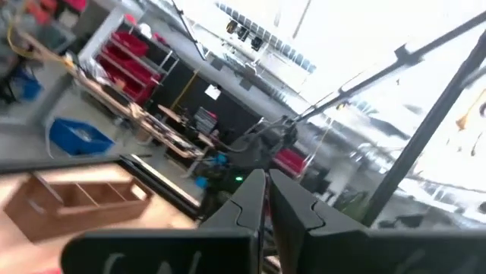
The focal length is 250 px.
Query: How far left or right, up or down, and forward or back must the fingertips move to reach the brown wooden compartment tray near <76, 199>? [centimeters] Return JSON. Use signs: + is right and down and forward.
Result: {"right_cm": -30.4, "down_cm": 18.7, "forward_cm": 26.4}
